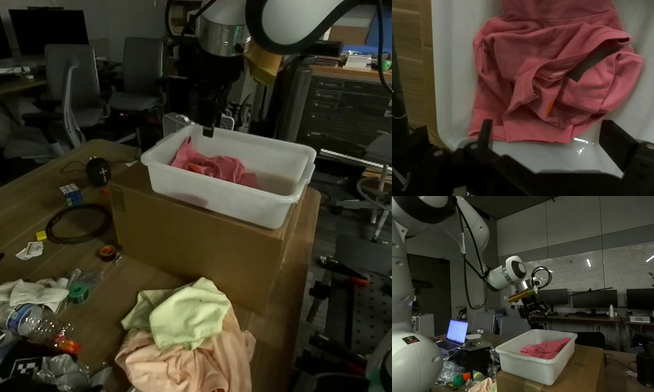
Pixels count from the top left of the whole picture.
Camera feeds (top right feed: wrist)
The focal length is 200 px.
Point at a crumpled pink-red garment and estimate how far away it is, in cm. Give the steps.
Position in the image: (524, 54)
Edge pixels: (476, 68), (639, 73)
Size in pixels = √((639 − 476)² + (73 − 68)²) = 163 px
Actual size ≈ 22.4 cm
Distance from the camera = focal length × actual size ÷ size in pixels = 200 × 22.4 ÷ 163 = 27.5 cm
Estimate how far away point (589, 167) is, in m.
0.300
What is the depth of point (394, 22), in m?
0.681
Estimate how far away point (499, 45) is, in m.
0.281
